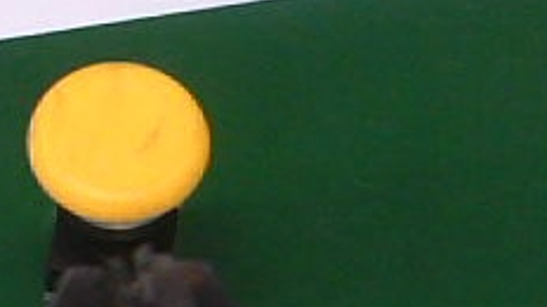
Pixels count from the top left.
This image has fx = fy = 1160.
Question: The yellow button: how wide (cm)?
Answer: ~3.6 centimeters

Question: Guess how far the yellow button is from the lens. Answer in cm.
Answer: ~23.6 centimeters

